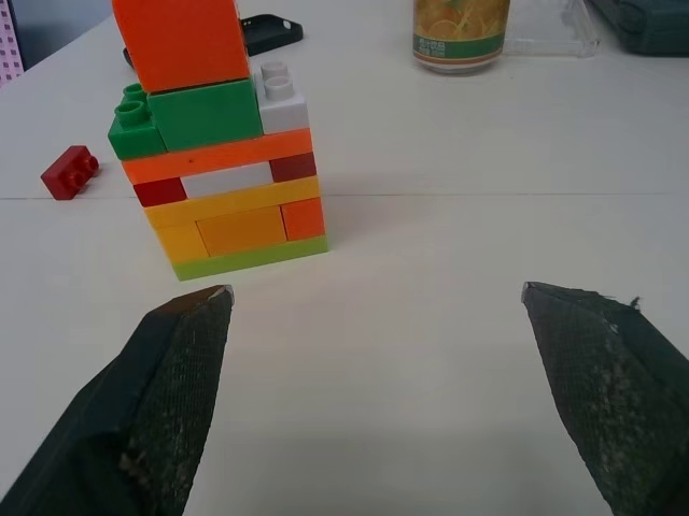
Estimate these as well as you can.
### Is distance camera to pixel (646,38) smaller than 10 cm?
No.

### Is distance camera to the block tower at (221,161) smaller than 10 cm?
No.

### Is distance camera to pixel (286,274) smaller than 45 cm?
Yes.

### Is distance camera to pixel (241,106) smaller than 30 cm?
Yes.

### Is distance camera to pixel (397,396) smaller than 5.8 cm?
No.

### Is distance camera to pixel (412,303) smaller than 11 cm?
No.

